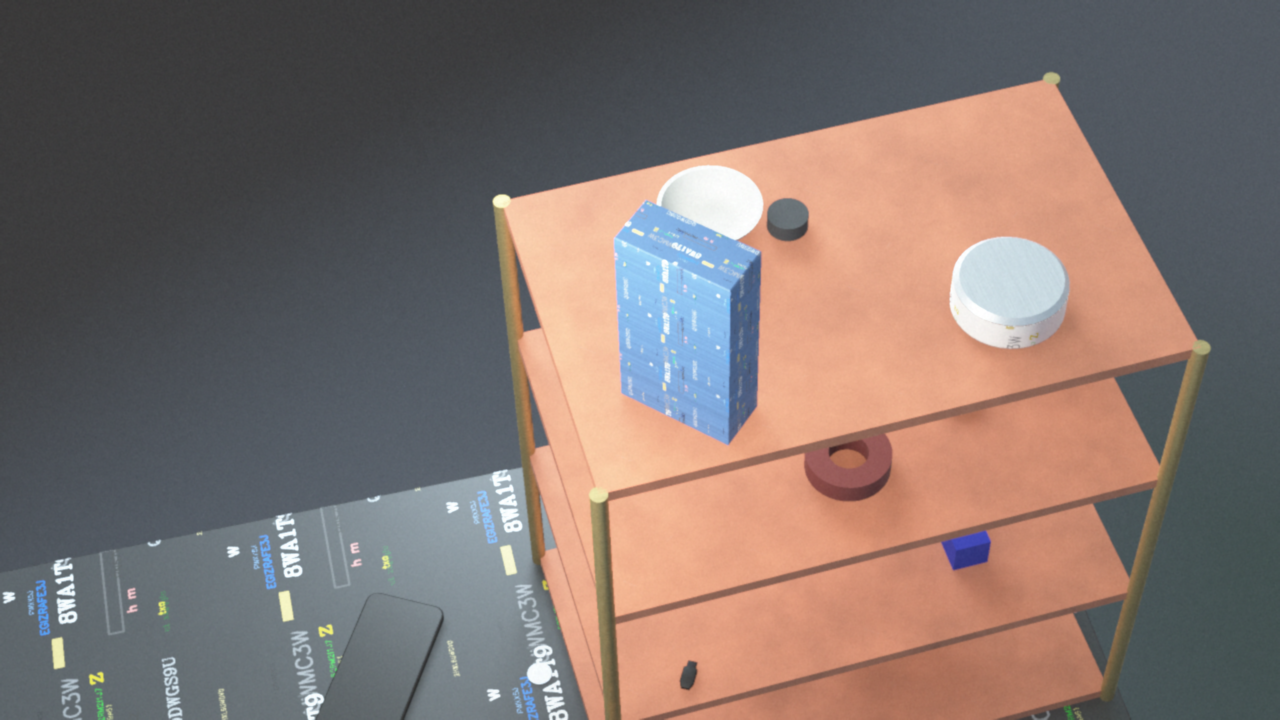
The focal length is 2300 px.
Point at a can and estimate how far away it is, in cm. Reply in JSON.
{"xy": [1009, 292], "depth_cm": 167.3}
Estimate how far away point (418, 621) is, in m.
2.14
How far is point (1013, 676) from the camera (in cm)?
208.2
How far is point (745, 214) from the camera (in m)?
1.76
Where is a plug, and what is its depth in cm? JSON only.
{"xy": [688, 675], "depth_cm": 189.5}
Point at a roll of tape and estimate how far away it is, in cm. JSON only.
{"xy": [851, 478], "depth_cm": 179.5}
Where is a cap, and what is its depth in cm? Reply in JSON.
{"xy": [787, 219], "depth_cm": 174.9}
